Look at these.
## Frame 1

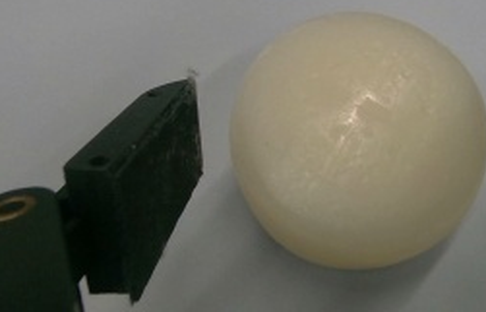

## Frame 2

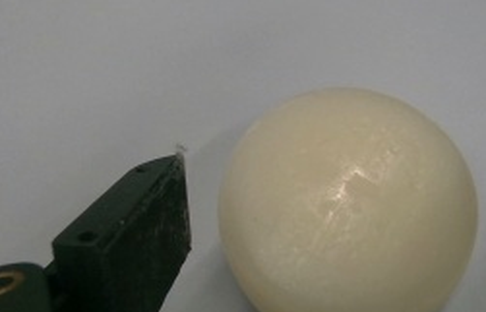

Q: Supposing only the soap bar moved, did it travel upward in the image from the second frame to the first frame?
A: yes
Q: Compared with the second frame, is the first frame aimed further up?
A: no
